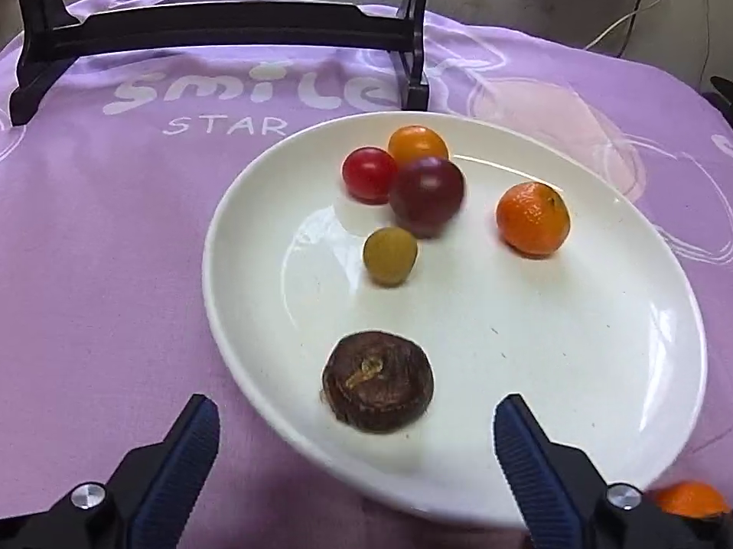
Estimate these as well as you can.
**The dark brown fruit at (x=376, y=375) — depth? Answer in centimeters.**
Depth: 17.2 cm.

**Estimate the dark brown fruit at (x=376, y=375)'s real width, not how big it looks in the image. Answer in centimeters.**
Just about 4.1 cm.

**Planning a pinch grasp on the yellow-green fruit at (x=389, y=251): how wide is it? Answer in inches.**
1.0 in wide.

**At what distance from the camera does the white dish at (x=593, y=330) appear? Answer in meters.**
I'd estimate 0.228 m.

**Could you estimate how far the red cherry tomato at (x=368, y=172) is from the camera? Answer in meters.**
Roughly 0.258 m.

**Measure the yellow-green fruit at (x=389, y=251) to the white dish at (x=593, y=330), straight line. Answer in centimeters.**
~11.8 cm

